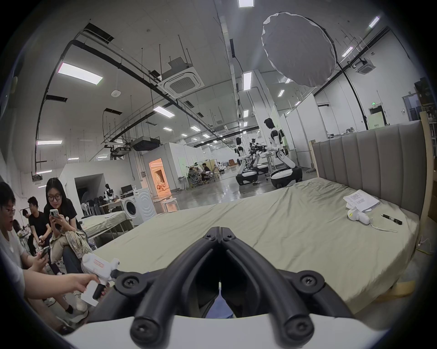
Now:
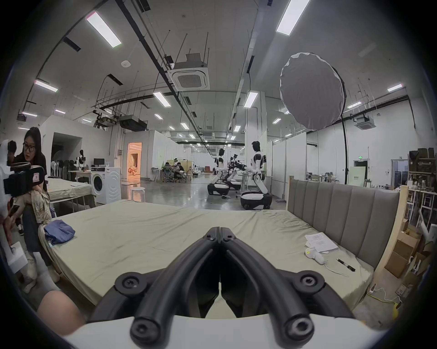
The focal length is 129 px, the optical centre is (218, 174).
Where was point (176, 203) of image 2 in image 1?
[210, 203]
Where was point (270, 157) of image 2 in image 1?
[287, 130]
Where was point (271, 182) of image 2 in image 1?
[296, 154]
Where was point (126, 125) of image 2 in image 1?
[141, 148]
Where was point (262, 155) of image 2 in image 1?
[278, 130]
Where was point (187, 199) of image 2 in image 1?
[221, 196]
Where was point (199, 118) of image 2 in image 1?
[207, 116]
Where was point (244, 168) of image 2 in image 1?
[265, 149]
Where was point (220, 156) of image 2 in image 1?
[239, 145]
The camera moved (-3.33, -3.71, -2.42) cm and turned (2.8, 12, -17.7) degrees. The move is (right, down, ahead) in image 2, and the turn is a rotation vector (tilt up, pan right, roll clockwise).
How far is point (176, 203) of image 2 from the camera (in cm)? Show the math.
In image 1: (210, 203)
Lens distortion: small
With the camera's turn undone = (210, 203) rotated by (-2.8, -12, 17.7) degrees = (172, 203)
Disparity in x = 172 - 176 = -4 px, too small to triangulate
Depth by eye ~ 322.7 cm
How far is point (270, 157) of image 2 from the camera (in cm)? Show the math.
In image 1: (287, 130)
Lens distortion: too large to triangulate
Depth by eye ~ 465.8 cm
